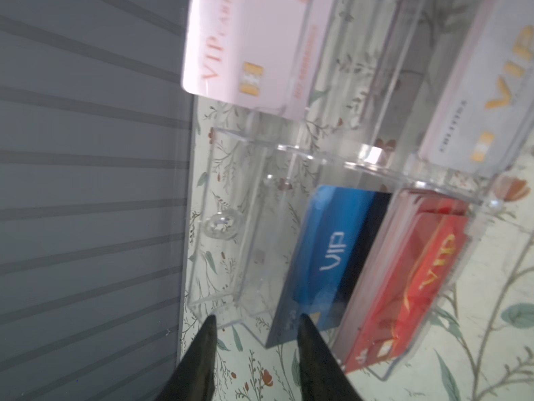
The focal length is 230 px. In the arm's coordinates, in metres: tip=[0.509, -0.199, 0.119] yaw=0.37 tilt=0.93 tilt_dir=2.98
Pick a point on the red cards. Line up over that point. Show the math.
Red cards: at (424, 275)
Spot straight below the gripper: (300, 303)
Error right in the image ≈ 0.043 m
Error up in the image ≈ 0.016 m
Image right, in the arm's axes = (cos(yaw), sin(yaw)) = (cos(0.37), sin(0.37)) = (0.932, 0.362)
Image up, in the arm's axes = (-sin(yaw), cos(yaw)) = (-0.362, 0.932)
Move = error right * image right + error up * image up = 0.043 * (0.932, 0.362) + 0.016 * (-0.362, 0.932) = (0.034, 0.030) m
Target = tip + move = (0.509, -0.199) + (0.034, 0.030) = (0.543, -0.169) m
Distance to move = sqrt(0.034^2 + 0.030^2) = 0.045 m
Already lined up (within 0.02 m)? 0.045 >= 0.02, so no
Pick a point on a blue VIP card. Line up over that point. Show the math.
Blue VIP card: at (321, 253)
Spot straight below the gripper: (300, 303)
Error right in the image ≈ 0.009 m
Error up in the image ≈ 0.024 m
Image right, in the arm's axes = (cos(yaw), sin(yaw)) = (cos(0.37), sin(0.37)) = (0.932, 0.362)
Image up, in the arm's axes = (-sin(yaw), cos(yaw)) = (-0.362, 0.932)
Move = error right * image right + error up * image up = 0.009 * (0.932, 0.362) + 0.024 * (-0.362, 0.932) = (0.000, 0.026) m
Target = tip + move = (0.509, -0.199) + (0.000, 0.026) = (0.509, -0.173) m
Distance to move = sqrt(0.000^2 + 0.026^2) = 0.026 m
Already lined up (within 0.02 m)? 0.026 >= 0.02, so no
